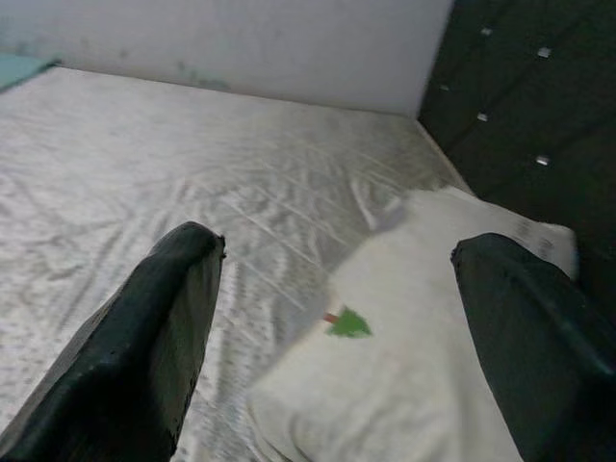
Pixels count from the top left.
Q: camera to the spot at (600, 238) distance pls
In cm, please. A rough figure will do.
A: That's 65 centimetres.
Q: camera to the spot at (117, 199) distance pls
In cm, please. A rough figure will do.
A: That's 76 centimetres.
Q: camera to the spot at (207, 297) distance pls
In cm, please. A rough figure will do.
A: That's 9 centimetres.
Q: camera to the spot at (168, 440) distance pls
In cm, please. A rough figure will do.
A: That's 7 centimetres.
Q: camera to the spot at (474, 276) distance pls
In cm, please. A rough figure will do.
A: That's 10 centimetres.
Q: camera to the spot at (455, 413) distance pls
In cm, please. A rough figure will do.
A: That's 34 centimetres.
